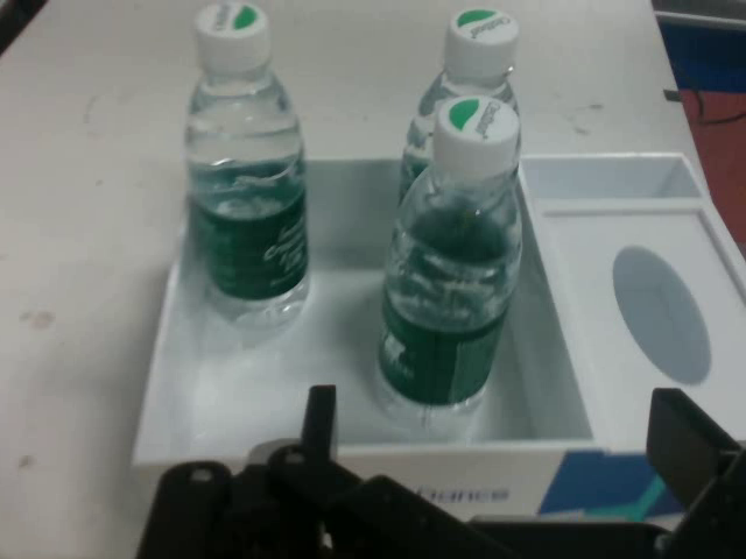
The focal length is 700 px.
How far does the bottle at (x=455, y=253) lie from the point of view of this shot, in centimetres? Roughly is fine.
Roughly 29 centimetres from the viewpoint.
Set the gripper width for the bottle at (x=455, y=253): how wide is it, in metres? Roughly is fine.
It measures about 0.06 metres.
